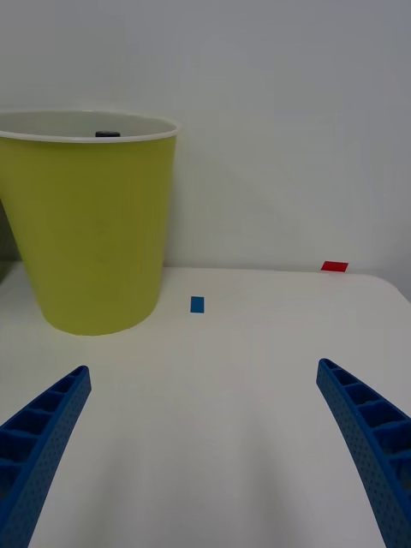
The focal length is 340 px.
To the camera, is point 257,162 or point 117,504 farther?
point 257,162

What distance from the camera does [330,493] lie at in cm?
27.2

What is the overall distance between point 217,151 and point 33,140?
265mm

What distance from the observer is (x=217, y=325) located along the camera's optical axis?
1.449 ft

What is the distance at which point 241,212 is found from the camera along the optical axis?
0.525m

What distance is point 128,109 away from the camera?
1.438ft

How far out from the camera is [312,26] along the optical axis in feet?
1.301

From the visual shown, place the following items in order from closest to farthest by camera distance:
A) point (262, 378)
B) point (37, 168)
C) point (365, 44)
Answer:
point (37, 168) < point (262, 378) < point (365, 44)

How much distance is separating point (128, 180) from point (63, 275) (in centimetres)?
12.7

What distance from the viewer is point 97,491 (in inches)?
10.27

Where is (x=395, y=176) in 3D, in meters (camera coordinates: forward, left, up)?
(0.502, -0.288, 0.148)

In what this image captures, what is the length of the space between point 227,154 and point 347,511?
1.390 ft

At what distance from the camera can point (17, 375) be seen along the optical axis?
34.9 centimetres

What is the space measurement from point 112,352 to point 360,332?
1.064ft

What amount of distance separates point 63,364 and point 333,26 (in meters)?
0.502

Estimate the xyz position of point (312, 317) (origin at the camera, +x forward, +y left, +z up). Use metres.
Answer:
(0.474, -0.152, -0.060)

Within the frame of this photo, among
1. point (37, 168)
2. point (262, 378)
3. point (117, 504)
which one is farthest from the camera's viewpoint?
point (262, 378)

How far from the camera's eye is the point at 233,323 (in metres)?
0.449

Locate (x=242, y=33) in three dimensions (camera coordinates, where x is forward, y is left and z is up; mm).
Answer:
(398, -46, 288)

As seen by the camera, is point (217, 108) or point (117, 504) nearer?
point (117, 504)

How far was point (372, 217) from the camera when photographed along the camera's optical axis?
21.13 inches

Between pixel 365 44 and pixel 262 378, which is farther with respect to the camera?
pixel 365 44
